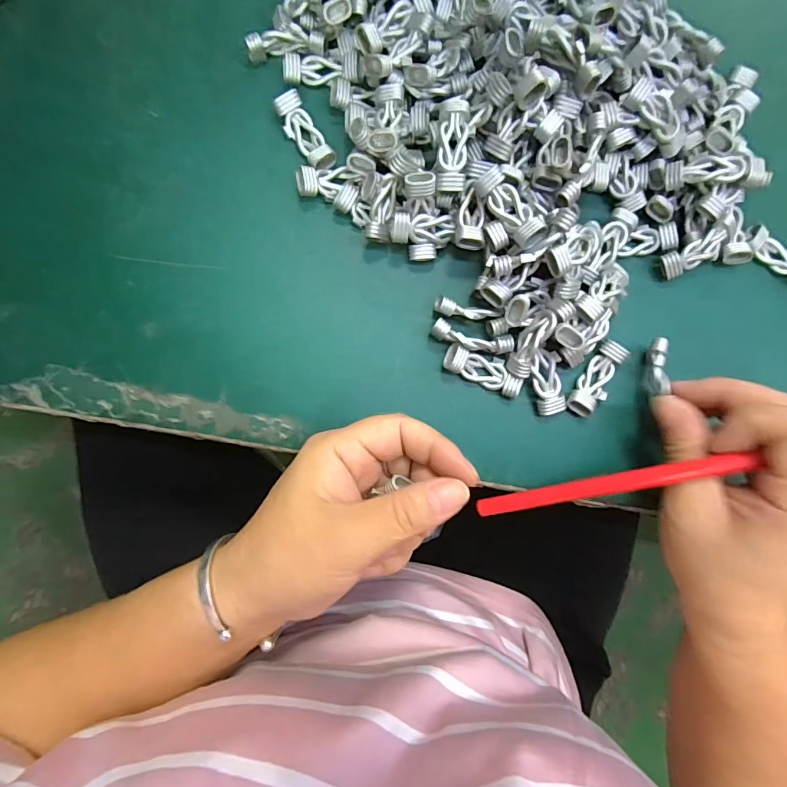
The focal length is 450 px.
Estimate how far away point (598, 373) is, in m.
0.25
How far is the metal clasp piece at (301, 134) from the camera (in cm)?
25.0
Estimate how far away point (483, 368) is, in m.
0.24
